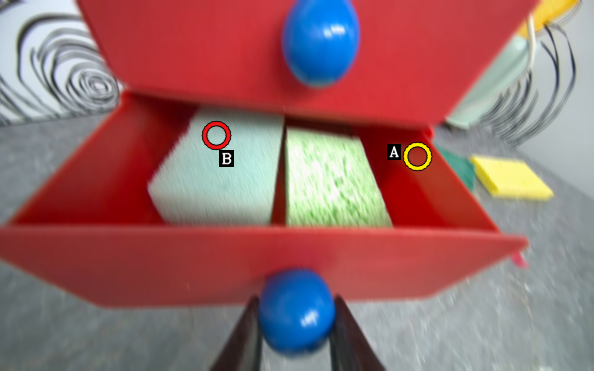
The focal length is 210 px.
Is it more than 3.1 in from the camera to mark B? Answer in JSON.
{"estimate": true}

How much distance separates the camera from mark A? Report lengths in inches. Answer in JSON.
{"estimate_in": 5.8}

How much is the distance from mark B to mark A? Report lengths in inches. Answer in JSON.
{"estimate_in": 5.6}

